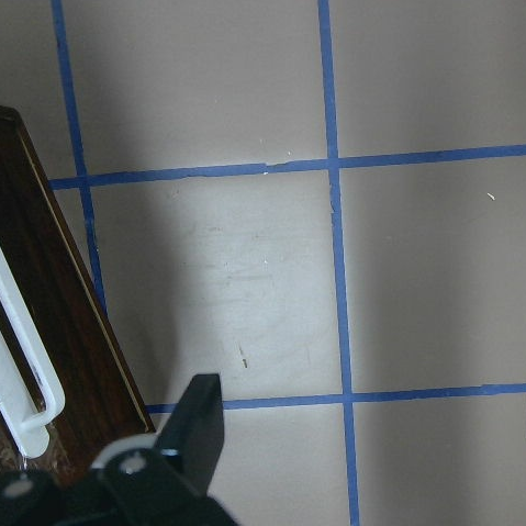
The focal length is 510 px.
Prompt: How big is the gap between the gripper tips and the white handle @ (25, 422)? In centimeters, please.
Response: 30.6 cm

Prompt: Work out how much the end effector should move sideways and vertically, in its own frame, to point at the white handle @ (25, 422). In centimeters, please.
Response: 23.0 cm left, then 11.0 cm down

